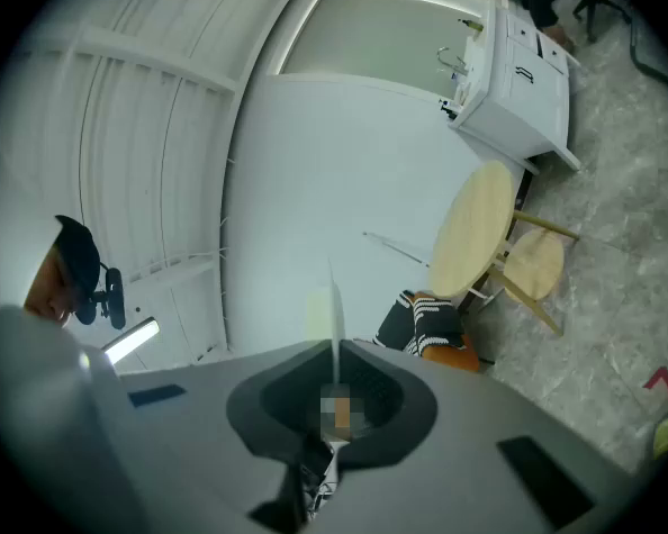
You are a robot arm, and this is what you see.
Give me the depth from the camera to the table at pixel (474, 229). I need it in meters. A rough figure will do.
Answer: I'd estimate 0.48 m.
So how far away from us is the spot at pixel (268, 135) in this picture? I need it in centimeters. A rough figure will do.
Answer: Around 127 cm.
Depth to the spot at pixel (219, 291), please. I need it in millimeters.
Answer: Roughly 2107 mm from the viewpoint.
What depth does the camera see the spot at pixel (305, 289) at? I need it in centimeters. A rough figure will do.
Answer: The spot at pixel (305, 289) sits about 173 cm away.
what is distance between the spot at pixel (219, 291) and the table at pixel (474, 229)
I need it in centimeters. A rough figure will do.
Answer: The distance is about 266 cm.
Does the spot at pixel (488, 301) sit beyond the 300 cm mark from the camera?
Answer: no
